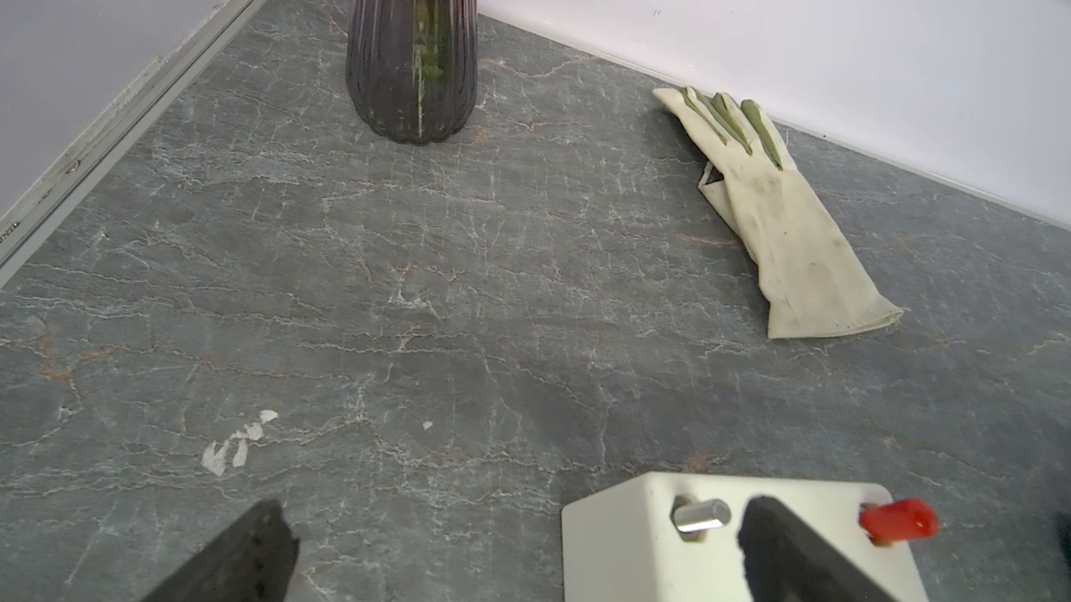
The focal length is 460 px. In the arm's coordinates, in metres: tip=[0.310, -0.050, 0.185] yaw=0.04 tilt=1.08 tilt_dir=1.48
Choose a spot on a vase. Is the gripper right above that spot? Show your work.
Vase: pixel (411, 66)
Going straight down, the gripper lands at: (425, 570)
Gap right in the image ≈ -0.045 m
Gap up in the image ≈ 0.284 m
Image right, in the arm's axes = (cos(yaw), sin(yaw)) = (cos(0.04), sin(0.04)) = (0.999, 0.040)
Image up, in the arm's axes = (-sin(yaw), cos(yaw)) = (-0.040, 0.999)
Move = gap right × image right + gap up × image up = -0.045 × (0.999, 0.040) + 0.284 × (-0.040, 0.999) = (-0.056, 0.282) m
Goal = tip + move = (0.310, -0.050) + (-0.056, 0.282) = (0.254, 0.232) m
Length of the move = √((-0.056)² + 0.282²) = 0.288 m
Lined up (within 0.02 m)? 0.288 ≥ 0.02, so no
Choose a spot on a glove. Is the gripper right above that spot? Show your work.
Glove: pixel (814, 283)
Going straight down, the gripper lands at: (425, 570)
Gap right in the image ≈ 0.299 m
Gap up in the image ≈ 0.191 m
Image right, in the arm's axes = (cos(yaw), sin(yaw)) = (cos(0.04), sin(0.04)) = (0.999, 0.040)
Image up, in the arm's axes = (-sin(yaw), cos(yaw)) = (-0.040, 0.999)
Move = gap right × image right + gap up × image up = 0.299 × (0.999, 0.040) + 0.191 × (-0.040, 0.999) = (0.291, 0.203) m
Goal = tip + move = (0.310, -0.050) + (0.291, 0.203) = (0.601, 0.153) m
Length of the move = √(0.291² + 0.203²) = 0.355 m
Lined up (within 0.02 m)? 0.355 ≥ 0.02, so no
